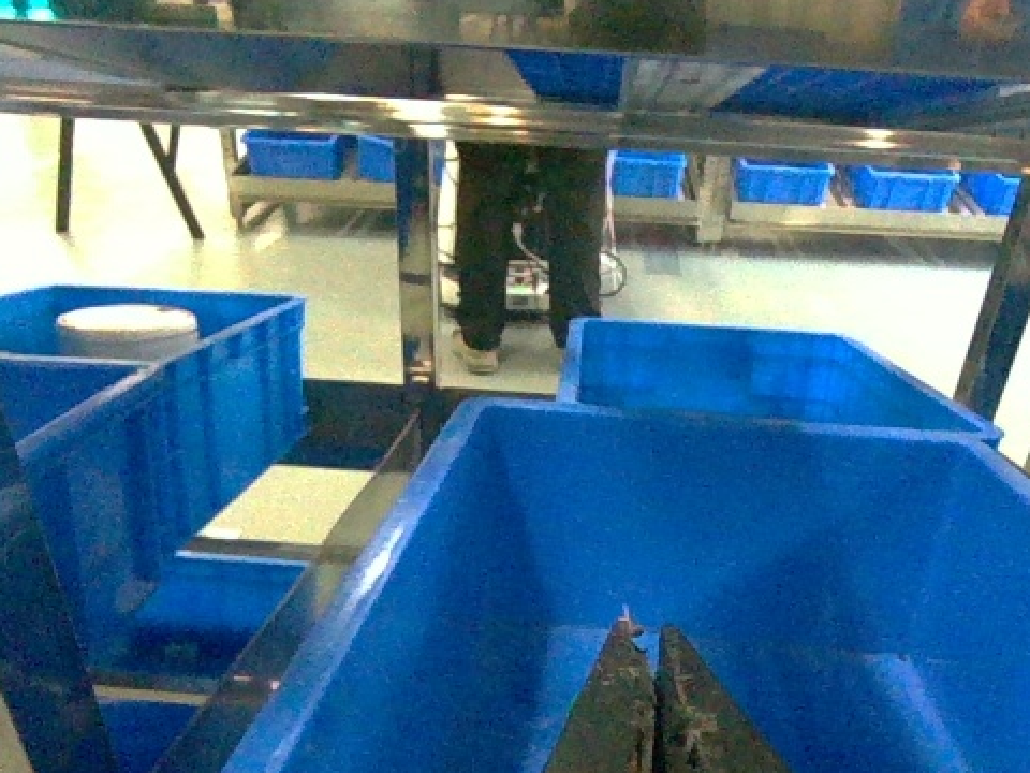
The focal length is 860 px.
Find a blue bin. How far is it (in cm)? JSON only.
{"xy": [754, 372], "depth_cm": 104.3}
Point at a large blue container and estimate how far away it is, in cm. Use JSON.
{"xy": [234, 391], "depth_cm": 82.2}
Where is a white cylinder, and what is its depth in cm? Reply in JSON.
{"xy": [121, 329], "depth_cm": 92.6}
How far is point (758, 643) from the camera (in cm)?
63.1
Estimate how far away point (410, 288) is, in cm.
97.4
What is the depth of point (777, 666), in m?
0.61
